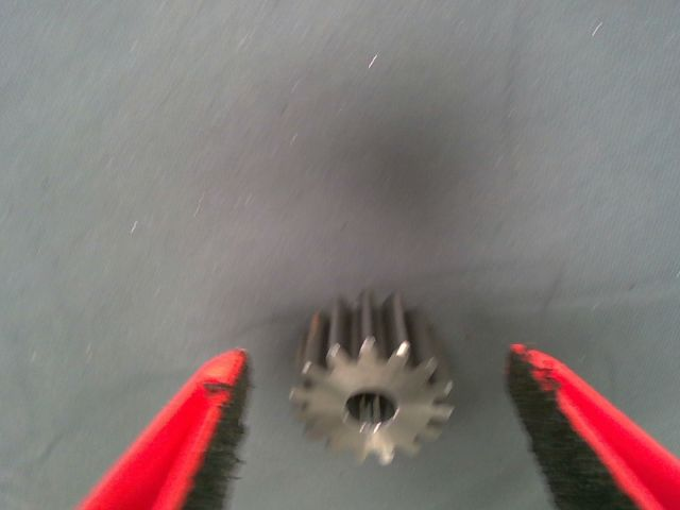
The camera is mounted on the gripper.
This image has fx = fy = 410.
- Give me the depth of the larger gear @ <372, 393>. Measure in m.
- Along the camera's viewing axis, the larger gear @ <372, 393> is 0.103m out.
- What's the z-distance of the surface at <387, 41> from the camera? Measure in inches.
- The surface at <387, 41> has a depth from the camera of 4.2in.
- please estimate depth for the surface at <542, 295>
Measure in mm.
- The distance between the lens and the surface at <542, 295> is 136mm.
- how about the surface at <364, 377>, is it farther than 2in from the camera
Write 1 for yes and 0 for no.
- 1
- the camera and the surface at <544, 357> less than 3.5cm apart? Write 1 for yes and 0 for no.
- 0
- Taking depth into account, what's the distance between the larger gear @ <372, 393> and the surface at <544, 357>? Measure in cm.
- The 3D distance between the larger gear @ <372, 393> and the surface at <544, 357> comes to 4.2cm.
